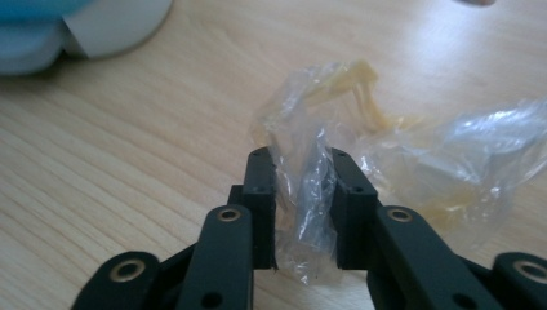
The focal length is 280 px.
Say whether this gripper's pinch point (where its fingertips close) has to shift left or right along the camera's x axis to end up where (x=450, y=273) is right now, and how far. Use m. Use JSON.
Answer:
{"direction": "right", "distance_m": 0.025}

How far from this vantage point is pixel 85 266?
0.390ft

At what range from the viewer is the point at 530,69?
0.687ft

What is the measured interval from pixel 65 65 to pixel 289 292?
7.82 inches

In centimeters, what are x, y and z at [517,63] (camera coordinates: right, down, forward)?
(18.6, -6.9, 21.2)

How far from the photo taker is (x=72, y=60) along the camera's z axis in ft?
0.619

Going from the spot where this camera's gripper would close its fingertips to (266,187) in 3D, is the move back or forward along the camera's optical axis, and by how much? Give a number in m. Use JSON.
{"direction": "back", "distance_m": 0.034}

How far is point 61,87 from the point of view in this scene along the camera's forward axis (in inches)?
6.87

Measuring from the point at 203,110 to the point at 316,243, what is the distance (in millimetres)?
116

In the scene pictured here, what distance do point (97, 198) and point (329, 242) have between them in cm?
11.5

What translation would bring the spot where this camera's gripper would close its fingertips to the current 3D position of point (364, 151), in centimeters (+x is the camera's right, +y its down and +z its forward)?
(4.0, -0.8, 3.7)

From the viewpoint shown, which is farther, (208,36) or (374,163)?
(208,36)

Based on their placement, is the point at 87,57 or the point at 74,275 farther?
the point at 87,57

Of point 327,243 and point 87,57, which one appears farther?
point 87,57

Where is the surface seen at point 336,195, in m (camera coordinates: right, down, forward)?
(0.018, 0.012, 0.082)

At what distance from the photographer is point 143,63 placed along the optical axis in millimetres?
190

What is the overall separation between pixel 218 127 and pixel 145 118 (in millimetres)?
44

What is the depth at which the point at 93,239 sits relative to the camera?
0.125 meters

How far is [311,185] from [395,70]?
15.3 cm

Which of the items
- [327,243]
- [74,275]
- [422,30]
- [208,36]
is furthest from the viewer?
[422,30]

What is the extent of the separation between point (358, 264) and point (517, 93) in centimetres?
20.1

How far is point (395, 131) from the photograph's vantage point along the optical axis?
0.540 ft

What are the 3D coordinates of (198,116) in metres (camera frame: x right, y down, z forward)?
(-0.045, -0.022, 0.167)

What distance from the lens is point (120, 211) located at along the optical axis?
0.437 ft

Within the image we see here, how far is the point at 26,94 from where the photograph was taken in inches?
6.67

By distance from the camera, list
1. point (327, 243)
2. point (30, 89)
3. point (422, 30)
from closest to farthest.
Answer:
point (327, 243)
point (30, 89)
point (422, 30)

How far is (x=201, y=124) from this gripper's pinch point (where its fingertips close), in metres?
0.076
